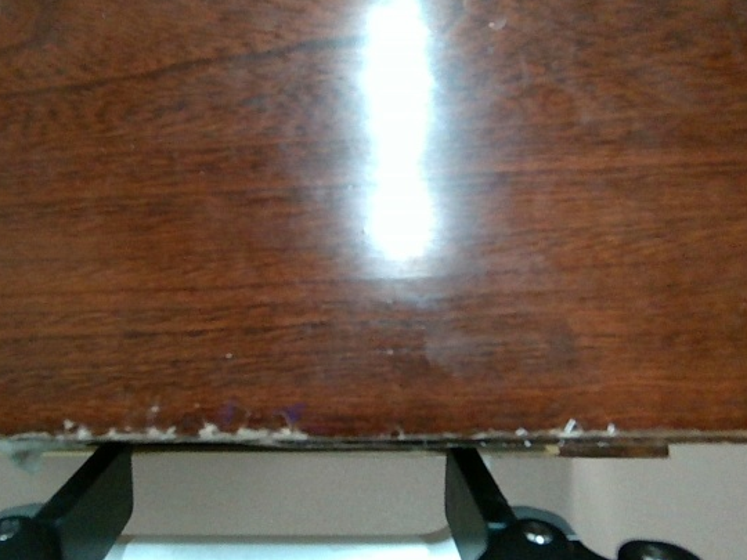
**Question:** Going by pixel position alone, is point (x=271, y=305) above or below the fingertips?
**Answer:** above

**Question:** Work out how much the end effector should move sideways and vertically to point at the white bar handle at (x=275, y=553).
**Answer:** left: 0.3 centimetres, down: 1.9 centimetres

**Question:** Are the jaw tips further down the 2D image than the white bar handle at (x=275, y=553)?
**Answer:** no

